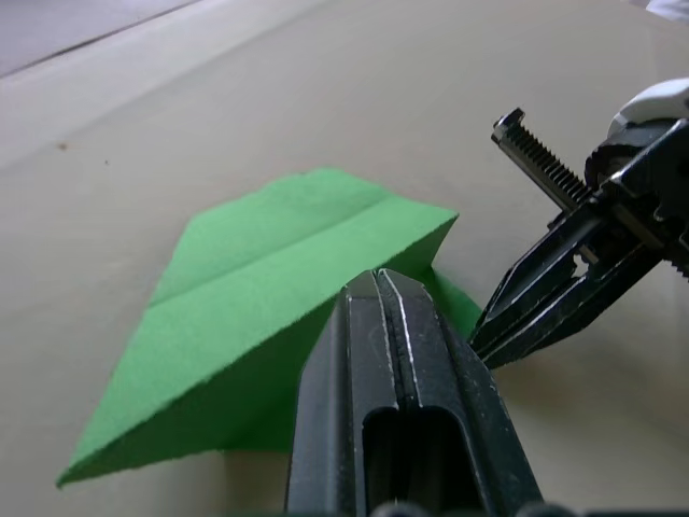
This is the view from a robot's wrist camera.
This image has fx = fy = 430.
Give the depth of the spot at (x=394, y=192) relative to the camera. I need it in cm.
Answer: It's about 19.0 centimeters away.
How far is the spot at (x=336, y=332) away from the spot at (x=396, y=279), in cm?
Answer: That's roughly 1.9 centimeters.
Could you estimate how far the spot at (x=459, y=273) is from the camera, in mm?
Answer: About 170 millimeters.
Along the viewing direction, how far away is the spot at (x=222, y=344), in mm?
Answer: Approximately 97 millimeters.
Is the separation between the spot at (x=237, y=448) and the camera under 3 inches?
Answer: no
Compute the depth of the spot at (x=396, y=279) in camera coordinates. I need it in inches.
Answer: Roughly 3.3 inches from the viewpoint.
